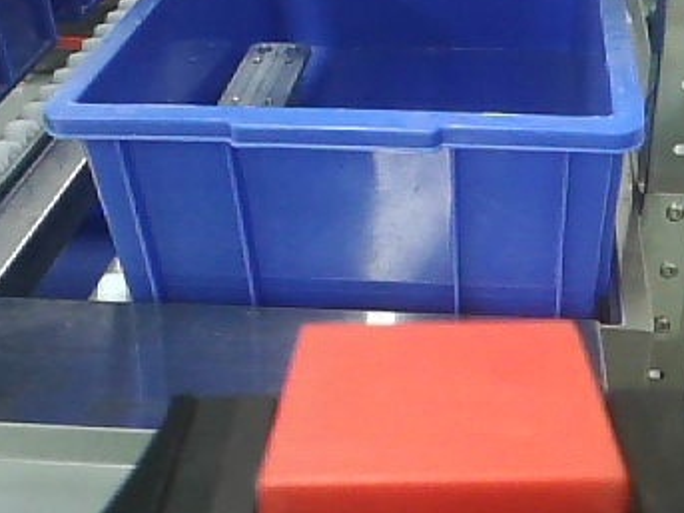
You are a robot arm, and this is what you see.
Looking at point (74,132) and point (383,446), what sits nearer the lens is point (383,446).
